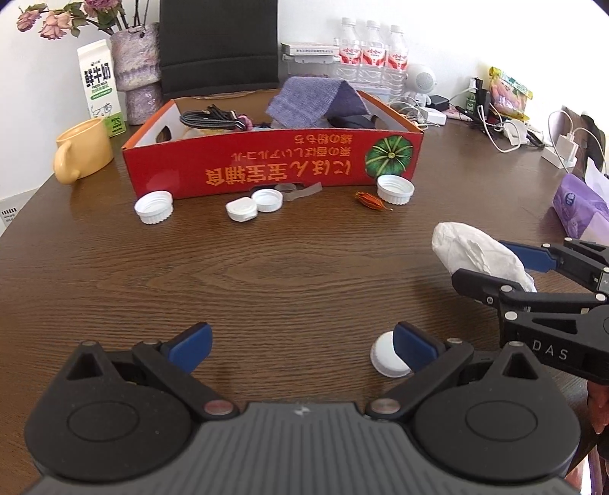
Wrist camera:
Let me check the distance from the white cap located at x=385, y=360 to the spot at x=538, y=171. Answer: I'd say 23.5 inches.
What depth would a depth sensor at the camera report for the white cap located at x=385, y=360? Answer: Looks like 6.2 inches.
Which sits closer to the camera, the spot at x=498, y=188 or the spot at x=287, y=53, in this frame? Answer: the spot at x=498, y=188
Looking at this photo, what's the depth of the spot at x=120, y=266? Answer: Depth: 8.5 inches.
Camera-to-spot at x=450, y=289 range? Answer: About 8.2 inches.
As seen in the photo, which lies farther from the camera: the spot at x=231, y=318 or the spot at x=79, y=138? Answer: My answer is the spot at x=79, y=138.
